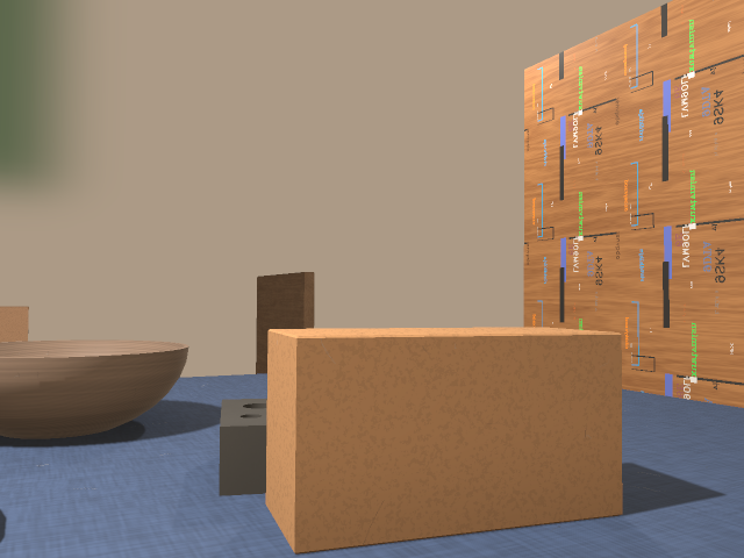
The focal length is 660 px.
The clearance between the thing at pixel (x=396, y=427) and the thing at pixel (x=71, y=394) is 152 mm.
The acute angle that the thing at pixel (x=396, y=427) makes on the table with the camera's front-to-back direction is 71 deg.
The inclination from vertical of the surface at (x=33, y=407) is 36 deg.
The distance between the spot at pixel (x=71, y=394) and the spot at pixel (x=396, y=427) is 231 mm.
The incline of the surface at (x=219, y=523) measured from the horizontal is 0 deg.
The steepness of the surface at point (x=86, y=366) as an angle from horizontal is 82 deg.
